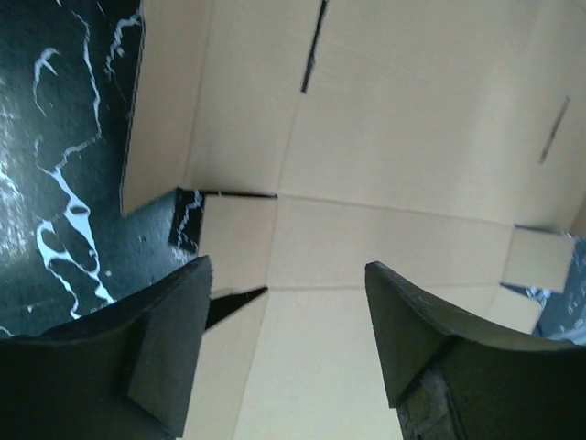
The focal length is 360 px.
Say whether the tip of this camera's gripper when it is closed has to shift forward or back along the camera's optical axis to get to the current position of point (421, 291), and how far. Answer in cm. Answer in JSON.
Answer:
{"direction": "back", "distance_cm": 4.2}

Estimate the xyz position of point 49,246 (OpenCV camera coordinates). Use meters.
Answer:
(-0.119, 0.011, 0.173)

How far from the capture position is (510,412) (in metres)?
0.057

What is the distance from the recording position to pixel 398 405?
0.342ft

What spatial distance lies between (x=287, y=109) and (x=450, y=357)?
163mm

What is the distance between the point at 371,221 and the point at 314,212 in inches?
1.96

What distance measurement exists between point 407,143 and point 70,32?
0.202 meters

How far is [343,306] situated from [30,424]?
24.2cm

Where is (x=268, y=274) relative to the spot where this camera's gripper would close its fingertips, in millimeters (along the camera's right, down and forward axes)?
(-15, 14, 87)

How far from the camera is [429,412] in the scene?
0.082 metres

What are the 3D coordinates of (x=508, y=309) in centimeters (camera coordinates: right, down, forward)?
(24.0, 9.6, 39.7)

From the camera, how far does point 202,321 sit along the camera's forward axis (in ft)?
0.437

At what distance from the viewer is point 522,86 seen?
0.281m

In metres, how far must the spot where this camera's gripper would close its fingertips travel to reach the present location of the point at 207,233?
0.077

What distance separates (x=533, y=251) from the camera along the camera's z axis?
1.231 ft

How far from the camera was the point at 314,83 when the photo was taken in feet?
0.668

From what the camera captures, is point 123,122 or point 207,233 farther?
point 207,233

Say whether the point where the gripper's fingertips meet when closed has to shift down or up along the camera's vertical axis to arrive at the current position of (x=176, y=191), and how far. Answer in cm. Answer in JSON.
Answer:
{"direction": "up", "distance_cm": 3.7}

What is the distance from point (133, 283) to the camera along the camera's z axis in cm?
19.8

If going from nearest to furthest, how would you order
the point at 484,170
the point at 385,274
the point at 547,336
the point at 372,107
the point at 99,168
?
1. the point at 385,274
2. the point at 99,168
3. the point at 372,107
4. the point at 484,170
5. the point at 547,336

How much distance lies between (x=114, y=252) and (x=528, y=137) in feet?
1.095

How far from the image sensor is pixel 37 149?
0.516 ft

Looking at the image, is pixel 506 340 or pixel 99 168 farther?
pixel 99 168

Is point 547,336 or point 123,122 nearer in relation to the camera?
point 123,122

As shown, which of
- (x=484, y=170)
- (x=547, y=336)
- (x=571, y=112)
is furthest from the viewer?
(x=547, y=336)

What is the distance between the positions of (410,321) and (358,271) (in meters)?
0.178

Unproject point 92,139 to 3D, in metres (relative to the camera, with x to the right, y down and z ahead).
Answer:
(-0.094, -0.039, 0.165)
